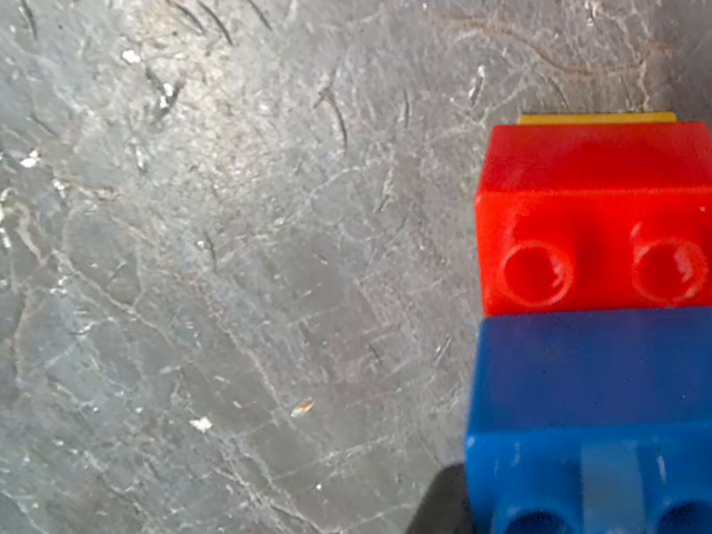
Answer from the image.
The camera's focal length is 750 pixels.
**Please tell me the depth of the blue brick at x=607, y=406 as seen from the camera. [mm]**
About 84 millimeters.

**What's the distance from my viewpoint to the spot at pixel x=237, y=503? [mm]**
About 225 millimeters.

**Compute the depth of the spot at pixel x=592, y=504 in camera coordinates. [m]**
About 0.085 meters.

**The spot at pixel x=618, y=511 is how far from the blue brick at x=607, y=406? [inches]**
About 0.4 inches.

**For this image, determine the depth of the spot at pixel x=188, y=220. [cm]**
About 18.0 centimeters.

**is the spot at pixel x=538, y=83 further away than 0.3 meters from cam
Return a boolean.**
False

